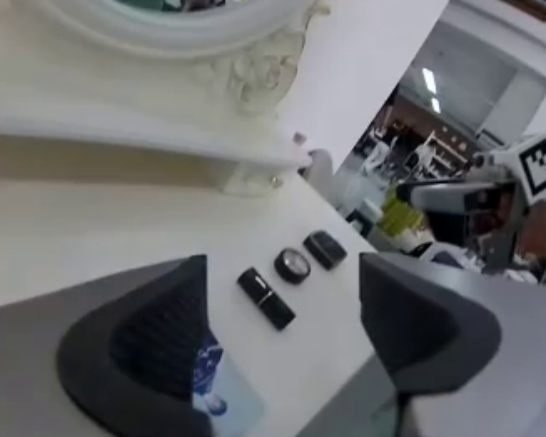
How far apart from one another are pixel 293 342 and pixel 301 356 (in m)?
0.02

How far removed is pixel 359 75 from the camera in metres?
0.63

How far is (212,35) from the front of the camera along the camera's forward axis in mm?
271

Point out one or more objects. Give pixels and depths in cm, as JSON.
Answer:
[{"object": "square compact", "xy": [326, 246], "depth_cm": 43.4}]

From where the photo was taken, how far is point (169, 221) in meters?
0.31

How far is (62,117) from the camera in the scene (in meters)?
0.17

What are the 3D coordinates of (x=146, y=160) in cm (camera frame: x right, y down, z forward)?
(-19.0, -7.7, 34.9)

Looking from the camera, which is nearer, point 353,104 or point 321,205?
point 321,205

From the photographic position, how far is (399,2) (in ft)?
1.53

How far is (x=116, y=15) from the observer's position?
0.18 m

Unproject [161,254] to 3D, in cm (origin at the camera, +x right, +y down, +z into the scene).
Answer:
(-11.9, 4.3, 27.1)

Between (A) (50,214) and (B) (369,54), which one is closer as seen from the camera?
(A) (50,214)

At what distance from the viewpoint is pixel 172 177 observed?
36.5 cm

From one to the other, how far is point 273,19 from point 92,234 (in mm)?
373

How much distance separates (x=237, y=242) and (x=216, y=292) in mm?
91

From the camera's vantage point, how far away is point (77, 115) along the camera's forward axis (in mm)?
190

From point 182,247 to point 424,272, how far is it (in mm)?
268

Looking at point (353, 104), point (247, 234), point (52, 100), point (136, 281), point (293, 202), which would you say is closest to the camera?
point (136, 281)
